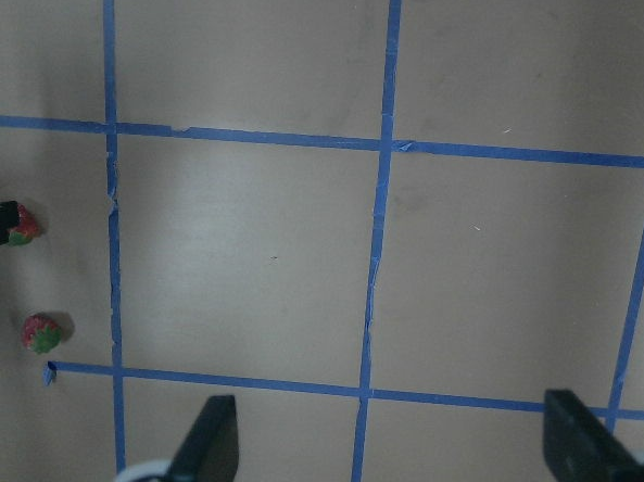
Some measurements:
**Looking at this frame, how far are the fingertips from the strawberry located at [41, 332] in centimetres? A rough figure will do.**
43 centimetres

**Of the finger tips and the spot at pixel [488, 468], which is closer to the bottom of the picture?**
the spot at pixel [488, 468]

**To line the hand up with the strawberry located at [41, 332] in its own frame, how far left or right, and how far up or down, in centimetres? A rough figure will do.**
30 centimetres to the left, 8 centimetres down

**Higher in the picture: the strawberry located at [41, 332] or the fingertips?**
the strawberry located at [41, 332]

